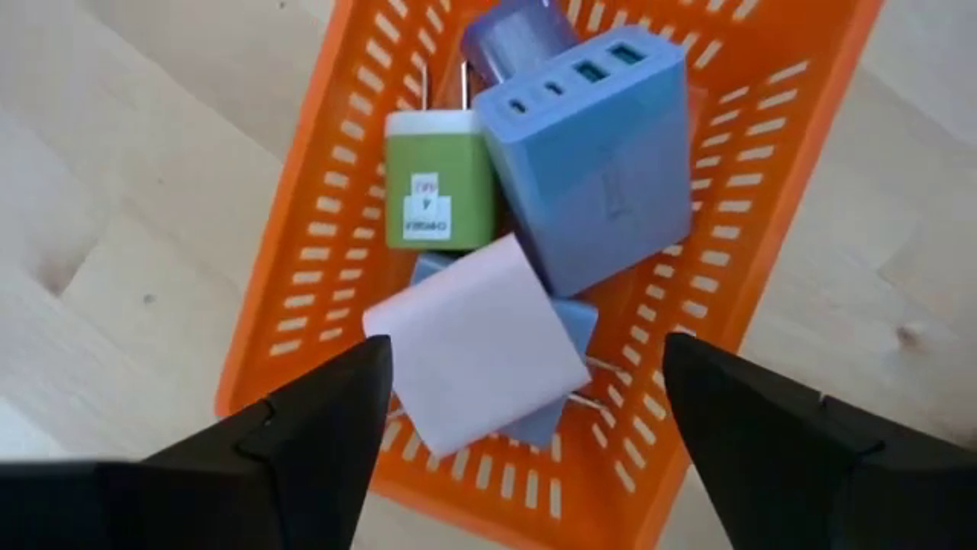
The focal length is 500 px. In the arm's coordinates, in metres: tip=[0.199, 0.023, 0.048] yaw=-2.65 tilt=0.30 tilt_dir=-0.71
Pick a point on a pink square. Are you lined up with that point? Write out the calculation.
Pink square: pixel (473, 344)
Spot straight below the gripper: (535, 346)
Offset right in the image ≈ -0.015 m
Offset up in the image ≈ 0.000 m
Image right, in the arm's axes = (cos(yaw), sin(yaw)) = (cos(-2.65), sin(-2.65)) = (-0.882, -0.472)
Image up, in the arm's axes = (-sin(yaw), cos(yaw)) = (0.472, -0.882)
Move = offset right × image right + offset up × image up = -0.015 × (-0.882, -0.472) + 0.000 × (0.472, -0.882) = (0.013, 0.007) m
Target = tip + move = (0.199, 0.023) + (0.013, 0.007) = (0.212, 0.030) m
Distance to move = √(0.013² + 0.007²) = 0.015 m
Lined up (within 0.02 m)? 0.015 < 0.02, so yes
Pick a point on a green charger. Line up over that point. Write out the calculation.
Green charger: pixel (438, 181)
Spot straight below the gripper: (535, 346)
Offset right in the image ≈ -0.026 m
Offset up in the image ≈ 0.041 m
Image right, in the arm's axes = (cos(yaw), sin(yaw)) = (cos(-2.65), sin(-2.65)) = (-0.882, -0.472)
Image up, in the arm's axes = (-sin(yaw), cos(yaw)) = (0.472, -0.882)
Move = offset right × image right + offset up × image up = -0.026 × (-0.882, -0.472) + 0.041 × (0.472, -0.882) = (0.042, -0.024) m
Target = tip + move = (0.199, 0.023) + (0.042, -0.024) = (0.241, -0.001) m
Distance to move = √(0.042² + (-0.024)²) = 0.048 m
Lined up already (within 0.02 m)? 0.048 ≥ 0.02, so no
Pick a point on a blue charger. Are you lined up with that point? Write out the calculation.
Blue charger: pixel (596, 138)
Spot straight below the gripper: (535, 346)
Offset right in the image ≈ 0.013 m
Offset up in the image ≈ 0.048 m
Image right, in the arm's axes = (cos(yaw), sin(yaw)) = (cos(-2.65), sin(-2.65)) = (-0.882, -0.472)
Image up, in the arm's axes = (-sin(yaw), cos(yaw)) = (0.472, -0.882)
Move = offset right × image right + offset up × image up = 0.013 × (-0.882, -0.472) + 0.048 × (0.472, -0.882) = (0.011, -0.048) m
Target = tip + move = (0.199, 0.023) + (0.011, -0.048) = (0.210, -0.025) m
Distance to move = √(0.011² + (-0.048)²) = 0.049 m
Lined up (within 0.02 m)? 0.049 ≥ 0.02, so no
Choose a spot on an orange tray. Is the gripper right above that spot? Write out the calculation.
Orange tray: pixel (306, 291)
Spot straight below the gripper: (535, 346)
Offset right in the image ≈ -0.059 m
Offset up in the image ≈ 0.012 m
Image right, in the arm's axes = (cos(yaw), sin(yaw)) = (cos(-2.65), sin(-2.65)) = (-0.882, -0.472)
Image up, in the arm's axes = (-sin(yaw), cos(yaw)) = (0.472, -0.882)
Move = offset right × image right + offset up × image up = -0.059 × (-0.882, -0.472) + 0.012 × (0.472, -0.882) = (0.058, 0.017) m
Target = tip + move = (0.199, 0.023) + (0.058, 0.017) = (0.257, 0.040) m
Distance to move = √(0.058² + 0.017²) = 0.060 m
Lined up (within 0.02 m)? 0.060 ≥ 0.02, so no
